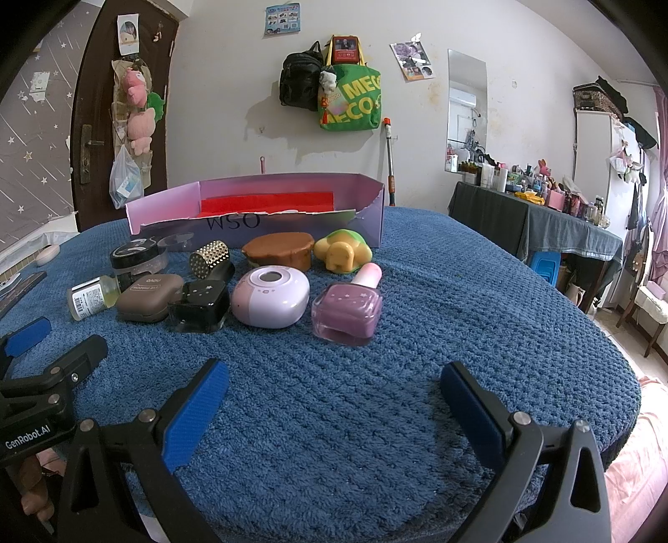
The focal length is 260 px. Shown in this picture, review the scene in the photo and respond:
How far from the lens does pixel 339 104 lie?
102.4 centimetres

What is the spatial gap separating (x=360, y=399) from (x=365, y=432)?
16mm

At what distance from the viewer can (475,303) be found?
0.168 meters

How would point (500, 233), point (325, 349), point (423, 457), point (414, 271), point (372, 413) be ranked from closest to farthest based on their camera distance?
point (423, 457), point (372, 413), point (325, 349), point (414, 271), point (500, 233)

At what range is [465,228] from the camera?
39.3cm

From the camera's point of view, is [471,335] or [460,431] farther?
[471,335]

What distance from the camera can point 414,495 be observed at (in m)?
0.062

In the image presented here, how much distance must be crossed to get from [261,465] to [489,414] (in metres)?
0.080

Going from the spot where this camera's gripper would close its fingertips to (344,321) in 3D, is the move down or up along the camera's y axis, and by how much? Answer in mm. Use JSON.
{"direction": "up", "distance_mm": 20}

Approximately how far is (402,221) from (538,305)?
27.1 centimetres

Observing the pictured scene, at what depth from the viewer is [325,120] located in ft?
3.533

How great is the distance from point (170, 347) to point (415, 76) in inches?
66.09

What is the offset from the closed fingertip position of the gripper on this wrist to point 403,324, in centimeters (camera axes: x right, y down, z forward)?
(4.0, -1.6, 2.1)

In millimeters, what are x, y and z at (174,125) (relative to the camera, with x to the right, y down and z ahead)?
(-992, -1015, 1108)

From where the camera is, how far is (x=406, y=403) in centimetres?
10.0

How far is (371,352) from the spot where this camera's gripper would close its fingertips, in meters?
0.019

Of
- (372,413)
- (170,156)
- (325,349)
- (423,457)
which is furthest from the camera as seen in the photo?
(170,156)

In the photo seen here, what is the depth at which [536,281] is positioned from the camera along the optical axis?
0.692ft

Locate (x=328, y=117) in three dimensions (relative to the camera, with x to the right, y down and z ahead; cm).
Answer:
(-3.0, -86.0, 107.2)

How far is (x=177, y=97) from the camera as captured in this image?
1010 mm

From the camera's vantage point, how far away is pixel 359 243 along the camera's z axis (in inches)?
8.05

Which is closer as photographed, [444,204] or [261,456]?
[261,456]

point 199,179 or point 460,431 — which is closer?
point 460,431

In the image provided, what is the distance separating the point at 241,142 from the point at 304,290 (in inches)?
57.59

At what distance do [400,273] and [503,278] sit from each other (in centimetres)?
11.1

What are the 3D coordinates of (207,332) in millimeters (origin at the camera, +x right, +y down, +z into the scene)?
(-75, 25, 137)

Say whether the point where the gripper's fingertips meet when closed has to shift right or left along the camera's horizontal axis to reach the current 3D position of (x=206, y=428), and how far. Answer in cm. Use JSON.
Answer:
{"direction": "left", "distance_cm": 5.0}
